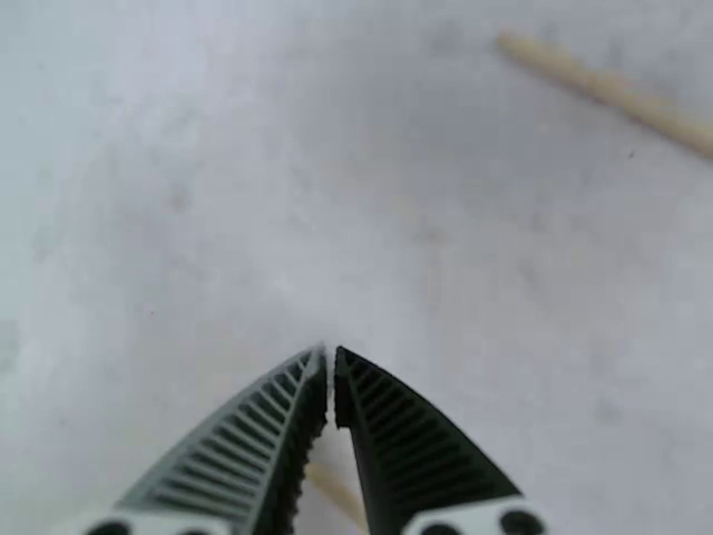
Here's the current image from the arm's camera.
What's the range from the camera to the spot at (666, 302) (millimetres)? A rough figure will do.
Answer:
About 130 millimetres
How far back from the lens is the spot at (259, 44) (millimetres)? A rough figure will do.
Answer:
About 169 millimetres
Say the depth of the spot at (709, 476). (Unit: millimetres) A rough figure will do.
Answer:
About 122 millimetres
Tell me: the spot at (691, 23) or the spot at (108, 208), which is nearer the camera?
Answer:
The spot at (691, 23)
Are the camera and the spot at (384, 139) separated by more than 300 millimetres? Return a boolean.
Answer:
False
